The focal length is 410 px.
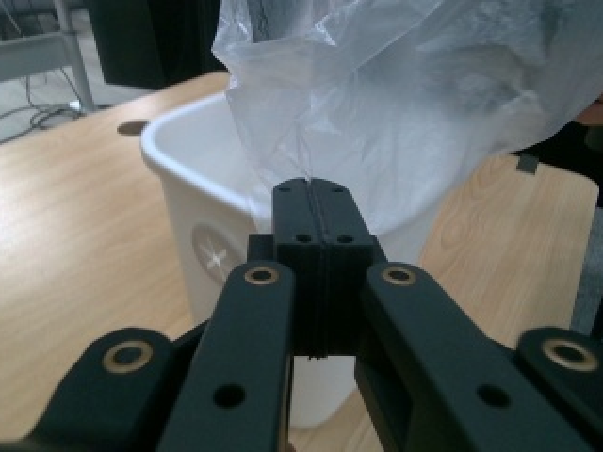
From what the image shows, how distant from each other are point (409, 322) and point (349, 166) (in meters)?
0.084

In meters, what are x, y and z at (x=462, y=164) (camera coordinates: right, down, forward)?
(0.060, -0.023, 0.156)

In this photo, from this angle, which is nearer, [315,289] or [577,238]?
[315,289]

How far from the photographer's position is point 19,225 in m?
0.360

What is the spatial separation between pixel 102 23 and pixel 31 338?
6.495 feet

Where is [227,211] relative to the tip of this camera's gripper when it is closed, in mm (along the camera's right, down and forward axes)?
(-25, 0, 33)

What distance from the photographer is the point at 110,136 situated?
1.663 feet

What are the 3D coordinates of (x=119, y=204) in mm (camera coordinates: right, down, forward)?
(-180, -21, 395)

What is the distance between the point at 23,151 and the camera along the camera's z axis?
18.36 inches

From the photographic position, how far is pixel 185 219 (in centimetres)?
17.0

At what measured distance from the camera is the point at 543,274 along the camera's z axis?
35.2 centimetres

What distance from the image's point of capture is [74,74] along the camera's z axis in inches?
73.05

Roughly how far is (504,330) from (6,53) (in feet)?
6.595

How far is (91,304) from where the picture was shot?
0.296 meters

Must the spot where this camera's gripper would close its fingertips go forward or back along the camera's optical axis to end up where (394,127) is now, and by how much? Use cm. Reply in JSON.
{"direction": "forward", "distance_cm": 3.5}

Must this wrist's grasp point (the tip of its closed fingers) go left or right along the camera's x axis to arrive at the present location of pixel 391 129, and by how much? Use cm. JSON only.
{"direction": "right", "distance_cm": 3.1}

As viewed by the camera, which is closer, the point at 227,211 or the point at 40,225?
the point at 227,211

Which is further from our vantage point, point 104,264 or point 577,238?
point 577,238

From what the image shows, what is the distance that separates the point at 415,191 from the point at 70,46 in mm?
2106

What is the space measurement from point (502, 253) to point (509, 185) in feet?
0.410

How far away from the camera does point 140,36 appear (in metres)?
1.753

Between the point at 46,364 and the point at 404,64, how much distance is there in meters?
0.271

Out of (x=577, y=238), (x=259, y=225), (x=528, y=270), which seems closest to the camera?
(x=259, y=225)

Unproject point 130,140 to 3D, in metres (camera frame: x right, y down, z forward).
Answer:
(-0.215, -0.108, 0.504)

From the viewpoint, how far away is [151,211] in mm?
389

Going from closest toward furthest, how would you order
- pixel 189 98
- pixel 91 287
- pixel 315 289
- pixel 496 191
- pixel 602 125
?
pixel 315 289 < pixel 602 125 < pixel 91 287 < pixel 496 191 < pixel 189 98

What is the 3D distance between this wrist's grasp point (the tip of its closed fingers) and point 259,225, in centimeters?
2.9
